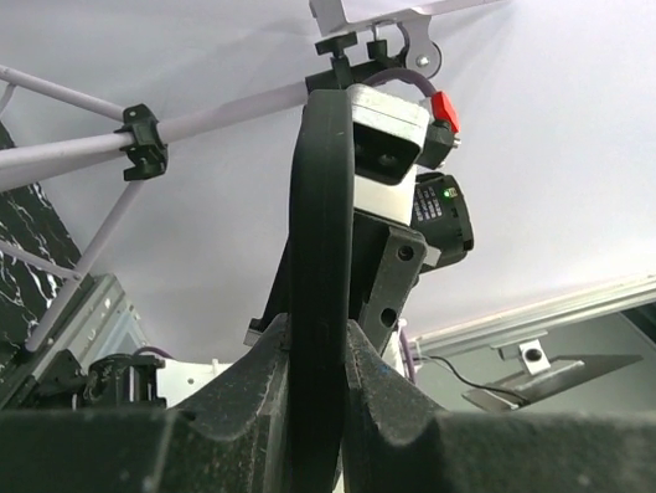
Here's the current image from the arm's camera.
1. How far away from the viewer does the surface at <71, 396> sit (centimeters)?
roughly 53 centimeters
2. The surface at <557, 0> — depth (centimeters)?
roughly 62 centimeters
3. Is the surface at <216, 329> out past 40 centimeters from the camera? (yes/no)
yes
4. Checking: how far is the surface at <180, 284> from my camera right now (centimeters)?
roughly 80 centimeters
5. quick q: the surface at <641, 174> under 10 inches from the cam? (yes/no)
no
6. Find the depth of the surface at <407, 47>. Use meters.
roughly 0.41 meters
